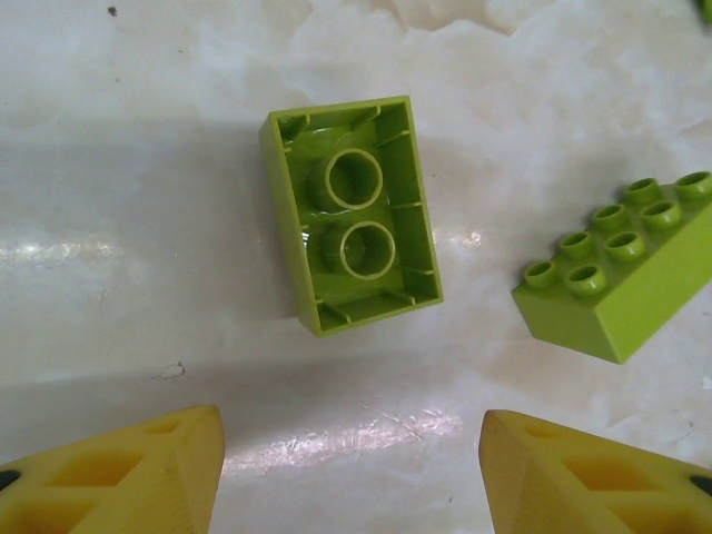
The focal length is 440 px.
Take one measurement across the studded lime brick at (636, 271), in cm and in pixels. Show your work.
Real size: about 3.9 cm
Edge pixels: (591, 216), (672, 316)
Size in the image = sqrt((672 - 591)^2 + (316 - 216)^2) = 129 px
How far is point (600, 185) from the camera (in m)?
0.146
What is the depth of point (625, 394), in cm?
15.8
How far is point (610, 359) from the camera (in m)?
0.115
